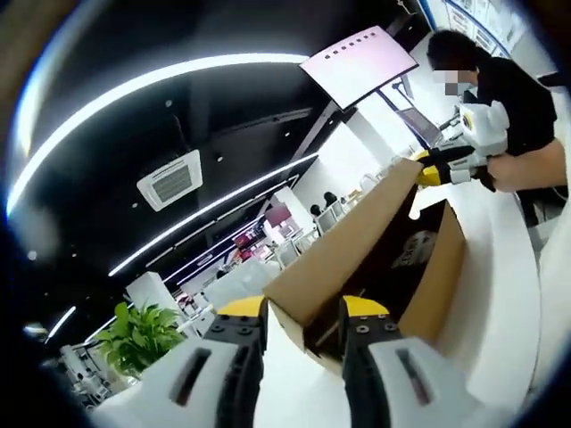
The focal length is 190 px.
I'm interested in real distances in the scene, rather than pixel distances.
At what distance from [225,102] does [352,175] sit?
4.15 meters

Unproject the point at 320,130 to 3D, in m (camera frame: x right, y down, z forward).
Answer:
(0.604, -2.438, 4.948)

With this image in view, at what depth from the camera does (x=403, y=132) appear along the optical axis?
3.88 metres

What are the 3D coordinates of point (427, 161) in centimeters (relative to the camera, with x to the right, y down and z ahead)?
(21.5, -9.1, 25.2)

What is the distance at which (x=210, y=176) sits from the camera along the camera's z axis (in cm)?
318.6

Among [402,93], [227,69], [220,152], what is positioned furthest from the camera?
[220,152]

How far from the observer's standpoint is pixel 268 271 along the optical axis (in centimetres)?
117.9

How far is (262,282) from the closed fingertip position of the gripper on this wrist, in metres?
1.09

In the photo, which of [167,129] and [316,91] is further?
[316,91]

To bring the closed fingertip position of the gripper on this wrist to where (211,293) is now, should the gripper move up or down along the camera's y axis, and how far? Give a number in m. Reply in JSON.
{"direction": "down", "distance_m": 0.435}

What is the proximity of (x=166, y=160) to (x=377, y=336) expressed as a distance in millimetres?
2692

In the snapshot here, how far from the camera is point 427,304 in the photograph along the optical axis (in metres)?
0.14

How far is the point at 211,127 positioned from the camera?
2.25 metres

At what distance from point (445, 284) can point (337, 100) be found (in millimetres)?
883

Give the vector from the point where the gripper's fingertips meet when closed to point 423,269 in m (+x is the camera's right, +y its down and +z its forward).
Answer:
(0.169, 0.021, 0.081)

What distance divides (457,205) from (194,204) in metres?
4.06

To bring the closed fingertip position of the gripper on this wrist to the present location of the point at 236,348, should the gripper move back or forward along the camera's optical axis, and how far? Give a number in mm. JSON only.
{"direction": "back", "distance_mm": 64}

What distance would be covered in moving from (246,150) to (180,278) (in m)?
4.42

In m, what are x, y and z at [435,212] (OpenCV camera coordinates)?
(0.232, -0.006, 0.259)

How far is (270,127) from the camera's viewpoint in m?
3.32

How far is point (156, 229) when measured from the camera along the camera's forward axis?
9.570 feet

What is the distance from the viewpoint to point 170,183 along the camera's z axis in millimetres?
2090

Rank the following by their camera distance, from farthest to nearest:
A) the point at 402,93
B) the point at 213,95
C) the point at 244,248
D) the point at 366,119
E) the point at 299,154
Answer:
1. the point at 299,154
2. the point at 366,119
3. the point at 244,248
4. the point at 213,95
5. the point at 402,93

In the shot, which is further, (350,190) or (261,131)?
(350,190)

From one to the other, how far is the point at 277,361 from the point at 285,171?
558.8cm

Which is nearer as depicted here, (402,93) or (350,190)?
(402,93)

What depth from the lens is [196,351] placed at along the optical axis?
0.172ft
